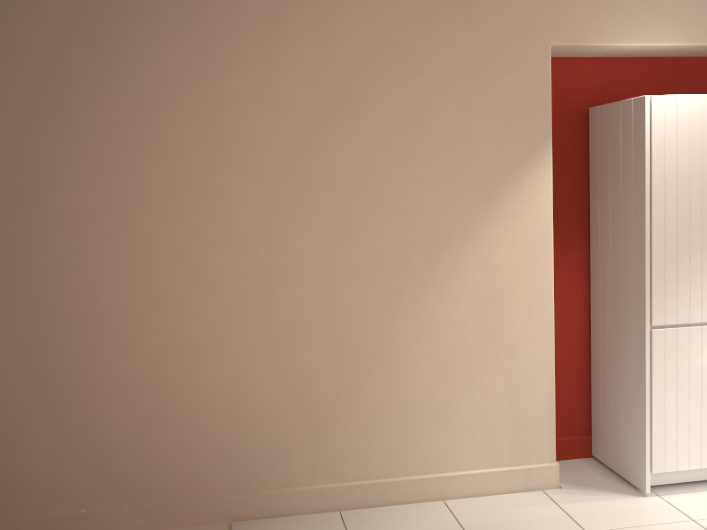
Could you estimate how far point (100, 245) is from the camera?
14.2 ft

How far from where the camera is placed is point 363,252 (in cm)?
456

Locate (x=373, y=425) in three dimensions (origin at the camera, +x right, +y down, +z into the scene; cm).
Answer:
(12, 91, 466)

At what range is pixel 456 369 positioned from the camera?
4.71 m

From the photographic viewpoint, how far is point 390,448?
469cm

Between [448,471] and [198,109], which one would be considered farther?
[448,471]

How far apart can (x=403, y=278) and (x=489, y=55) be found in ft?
4.42

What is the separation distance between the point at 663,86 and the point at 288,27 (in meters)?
2.49

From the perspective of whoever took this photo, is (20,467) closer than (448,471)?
Yes

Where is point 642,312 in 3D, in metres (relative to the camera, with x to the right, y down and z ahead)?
(1.63, 0.27, 4.58)

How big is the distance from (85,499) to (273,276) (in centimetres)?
157

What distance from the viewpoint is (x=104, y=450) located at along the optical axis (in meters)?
4.44

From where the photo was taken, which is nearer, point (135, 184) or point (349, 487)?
point (135, 184)

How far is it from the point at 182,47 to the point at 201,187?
739 mm

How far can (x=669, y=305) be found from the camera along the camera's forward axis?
4.55 m

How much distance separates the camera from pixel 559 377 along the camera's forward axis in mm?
5276

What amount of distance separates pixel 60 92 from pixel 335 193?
1.52m

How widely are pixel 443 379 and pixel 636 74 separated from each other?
7.63 feet

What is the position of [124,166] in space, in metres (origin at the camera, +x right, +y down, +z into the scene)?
(-1.20, -0.52, 4.32)

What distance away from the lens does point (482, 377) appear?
4.74 meters

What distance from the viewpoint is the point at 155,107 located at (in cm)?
432
